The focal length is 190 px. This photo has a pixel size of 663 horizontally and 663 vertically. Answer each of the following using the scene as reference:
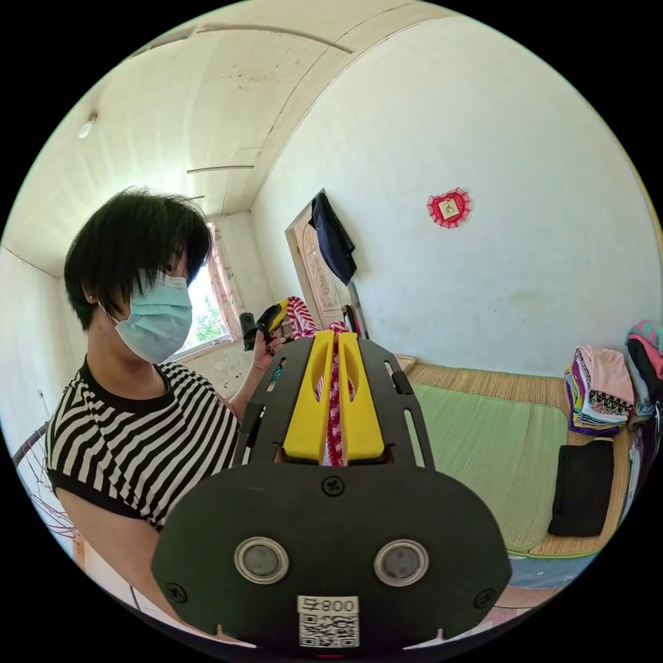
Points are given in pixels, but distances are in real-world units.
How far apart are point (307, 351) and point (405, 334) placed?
1.145m

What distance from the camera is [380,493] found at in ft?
0.138

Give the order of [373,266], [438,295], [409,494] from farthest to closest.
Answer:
[373,266] → [438,295] → [409,494]

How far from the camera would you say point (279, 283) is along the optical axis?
2.367 metres

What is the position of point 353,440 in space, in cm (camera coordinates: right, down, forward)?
(0.7, 3.6, 6.3)

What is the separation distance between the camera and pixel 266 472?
46 mm

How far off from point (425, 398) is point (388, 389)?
2.854 feet

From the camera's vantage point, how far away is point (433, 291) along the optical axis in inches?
35.68

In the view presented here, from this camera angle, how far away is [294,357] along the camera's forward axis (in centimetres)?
9.5

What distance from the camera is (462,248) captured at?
0.704 m

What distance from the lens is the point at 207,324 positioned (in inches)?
89.05

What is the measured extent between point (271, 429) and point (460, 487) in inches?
2.63

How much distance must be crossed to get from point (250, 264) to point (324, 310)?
1491 mm

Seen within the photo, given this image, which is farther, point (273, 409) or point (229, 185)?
point (229, 185)

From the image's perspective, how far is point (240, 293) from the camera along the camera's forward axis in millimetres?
2420

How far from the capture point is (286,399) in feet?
0.245

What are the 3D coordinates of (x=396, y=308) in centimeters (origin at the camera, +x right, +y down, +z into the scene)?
(37.9, -18.0, 113.3)

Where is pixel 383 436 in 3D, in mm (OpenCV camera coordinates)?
(18, 35, 63)

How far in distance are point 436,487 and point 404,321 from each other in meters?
1.160

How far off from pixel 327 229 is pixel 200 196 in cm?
185.6

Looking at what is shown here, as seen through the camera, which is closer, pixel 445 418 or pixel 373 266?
pixel 445 418

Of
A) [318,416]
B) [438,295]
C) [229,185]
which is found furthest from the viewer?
[229,185]
